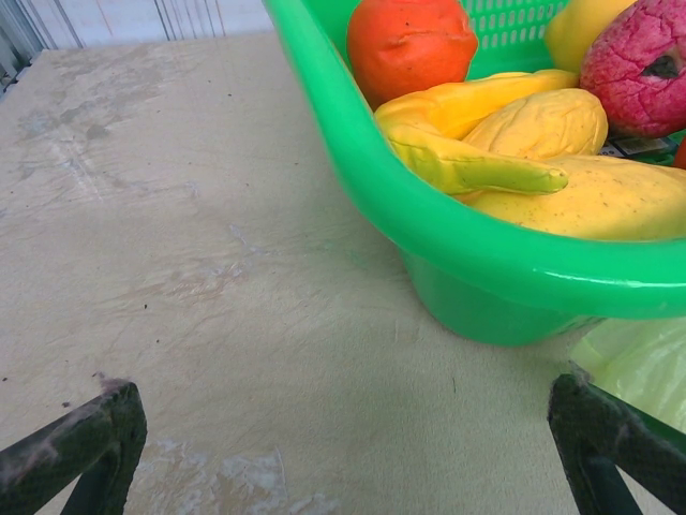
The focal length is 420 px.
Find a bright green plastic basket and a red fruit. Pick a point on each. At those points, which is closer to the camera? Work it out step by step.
Bright green plastic basket: at (501, 283), depth: about 8.5 cm
Red fruit: at (408, 45), depth: about 21.0 cm
Compare the depths: 8.5 < 21.0
Closer to the camera: bright green plastic basket
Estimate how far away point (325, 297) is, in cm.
19.0
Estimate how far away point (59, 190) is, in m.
0.25
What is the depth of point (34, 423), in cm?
16.2
